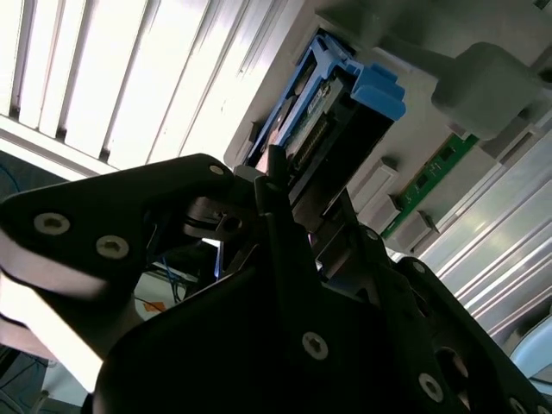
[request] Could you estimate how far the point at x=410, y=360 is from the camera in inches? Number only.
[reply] 2.8
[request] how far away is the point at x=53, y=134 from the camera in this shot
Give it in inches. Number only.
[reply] 11.8
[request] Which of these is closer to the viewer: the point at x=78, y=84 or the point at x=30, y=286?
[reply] point at x=30, y=286
